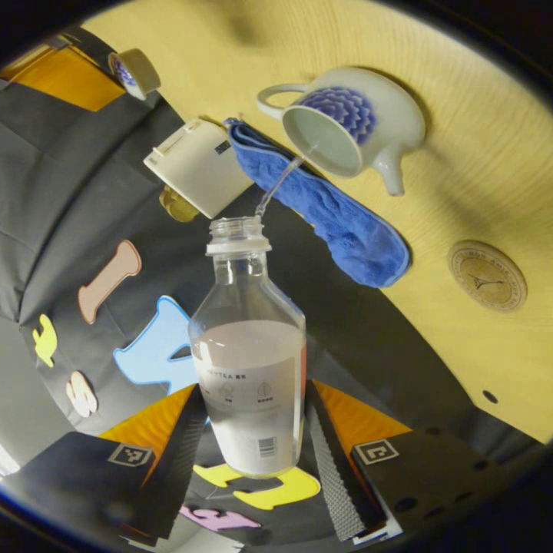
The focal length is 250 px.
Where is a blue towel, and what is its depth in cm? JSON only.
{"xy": [370, 252], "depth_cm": 32.3}
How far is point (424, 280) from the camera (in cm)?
28.7
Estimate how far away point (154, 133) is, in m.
0.464
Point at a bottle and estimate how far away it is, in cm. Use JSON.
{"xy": [247, 332], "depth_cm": 10.3}
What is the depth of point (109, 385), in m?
0.661
